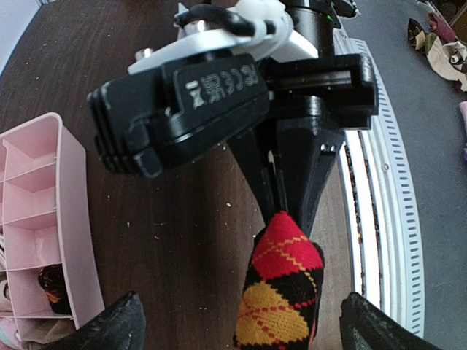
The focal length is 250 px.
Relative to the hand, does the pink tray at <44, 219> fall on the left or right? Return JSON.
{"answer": "left"}
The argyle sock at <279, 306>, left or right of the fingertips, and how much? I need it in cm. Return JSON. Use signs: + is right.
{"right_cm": 1.6}
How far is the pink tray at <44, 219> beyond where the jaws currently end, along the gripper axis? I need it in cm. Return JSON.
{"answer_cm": 13.2}
